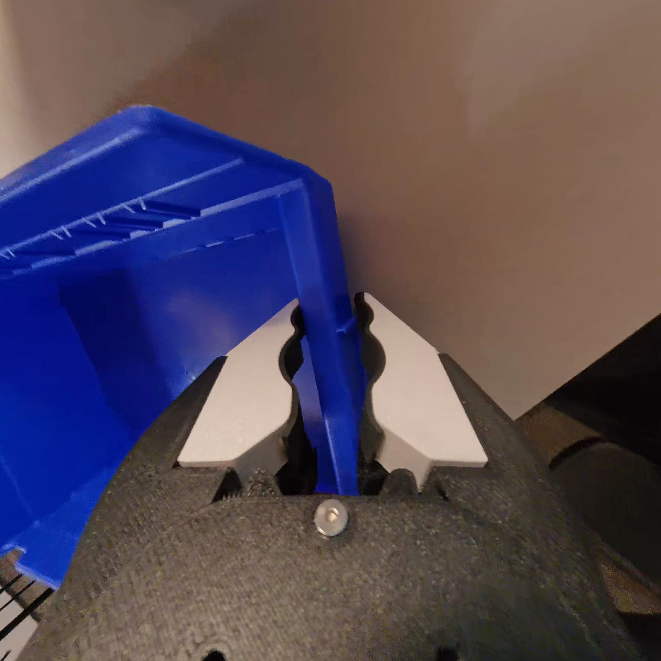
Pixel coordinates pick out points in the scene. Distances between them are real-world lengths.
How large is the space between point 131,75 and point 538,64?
0.217 meters

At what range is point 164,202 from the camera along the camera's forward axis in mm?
110

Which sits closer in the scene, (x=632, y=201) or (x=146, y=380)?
(x=632, y=201)

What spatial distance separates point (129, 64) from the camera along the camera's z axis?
16.7cm

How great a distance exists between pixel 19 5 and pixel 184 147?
25.6 centimetres

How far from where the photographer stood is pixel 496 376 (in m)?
0.148

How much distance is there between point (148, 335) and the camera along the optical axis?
22.7cm

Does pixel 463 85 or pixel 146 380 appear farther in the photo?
pixel 146 380

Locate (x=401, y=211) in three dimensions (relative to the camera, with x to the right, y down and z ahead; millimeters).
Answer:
(36, -60, 140)

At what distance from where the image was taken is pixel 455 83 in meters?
0.119

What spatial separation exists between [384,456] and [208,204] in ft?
0.399

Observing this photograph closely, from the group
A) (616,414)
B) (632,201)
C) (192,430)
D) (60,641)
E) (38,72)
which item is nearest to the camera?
(60,641)

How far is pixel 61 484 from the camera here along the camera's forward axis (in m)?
0.240

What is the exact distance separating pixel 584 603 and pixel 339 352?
95 mm

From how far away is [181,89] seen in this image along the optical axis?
0.527 ft

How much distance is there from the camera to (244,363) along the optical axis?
0.091m

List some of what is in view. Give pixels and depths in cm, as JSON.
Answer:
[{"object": "beige tabletop", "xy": [464, 160], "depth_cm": 12.5}, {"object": "dark padded seat", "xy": [608, 500], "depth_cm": 23.6}, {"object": "blue plastic drawer", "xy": [161, 322], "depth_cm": 21.6}]

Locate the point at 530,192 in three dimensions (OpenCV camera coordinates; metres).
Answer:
(0.087, -0.060, 0.121)
